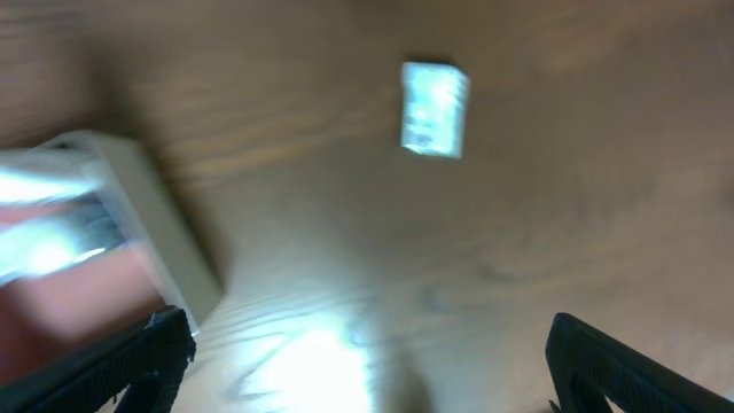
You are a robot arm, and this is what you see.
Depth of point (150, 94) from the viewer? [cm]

37.6 cm

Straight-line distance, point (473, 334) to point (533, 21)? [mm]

355 mm

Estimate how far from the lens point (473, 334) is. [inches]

16.8 in

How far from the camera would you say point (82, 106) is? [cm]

37.1 cm

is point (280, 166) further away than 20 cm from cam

yep

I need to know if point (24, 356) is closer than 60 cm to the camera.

yep

